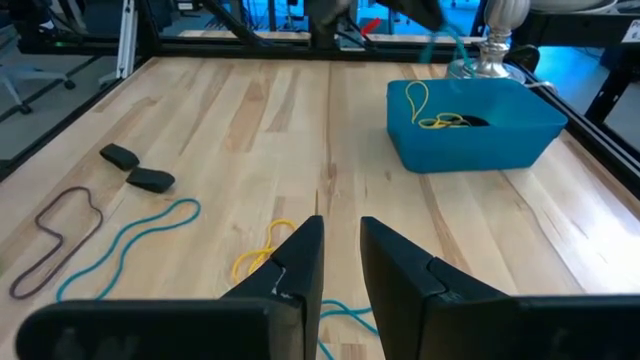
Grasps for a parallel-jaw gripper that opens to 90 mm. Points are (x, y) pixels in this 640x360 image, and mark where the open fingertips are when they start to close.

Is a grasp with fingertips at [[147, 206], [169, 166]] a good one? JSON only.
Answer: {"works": true}

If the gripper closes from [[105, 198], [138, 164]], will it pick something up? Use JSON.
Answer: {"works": false, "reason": "misses"}

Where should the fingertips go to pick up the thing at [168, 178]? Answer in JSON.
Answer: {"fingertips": [[135, 202], [165, 167]]}

